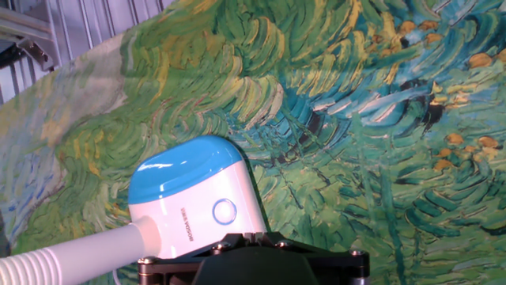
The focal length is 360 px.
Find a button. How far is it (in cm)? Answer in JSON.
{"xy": [224, 211], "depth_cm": 36.2}
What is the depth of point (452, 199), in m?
0.31
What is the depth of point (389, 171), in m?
0.33
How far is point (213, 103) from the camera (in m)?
0.40
